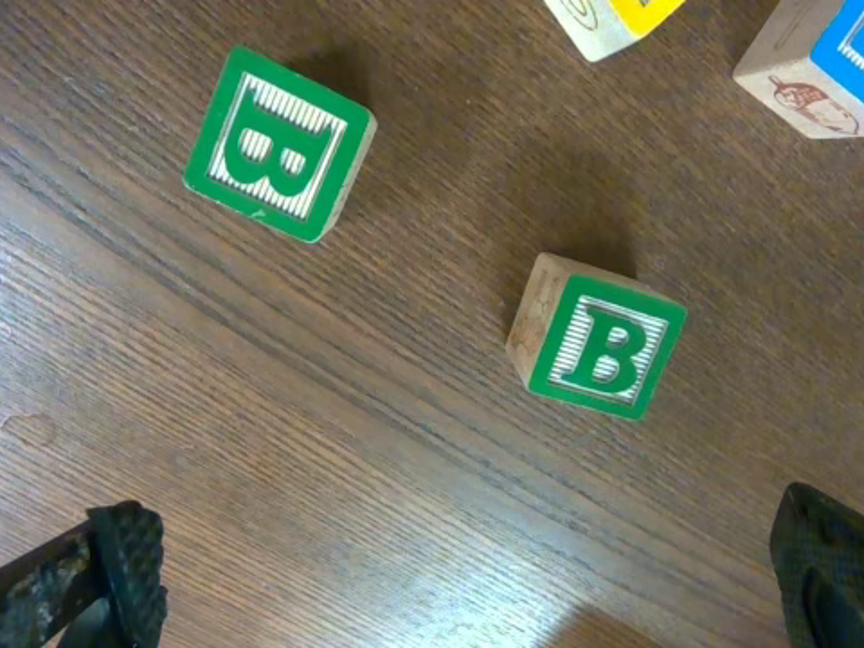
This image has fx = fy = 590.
<question>Turning the camera which way, left or right, would fail to move the block at 287,134 toward the centre of the frame?</question>
<answer>right</answer>
<question>If a person has spotted the wooden cube at 605,26, is looking leftward in the picture the right advice for finding the block at 287,134?</question>
<answer>yes</answer>
<question>For someone standing behind the camera and looking the same way, is the wooden cube at 605,26 to their right or left?</question>
<answer>right</answer>
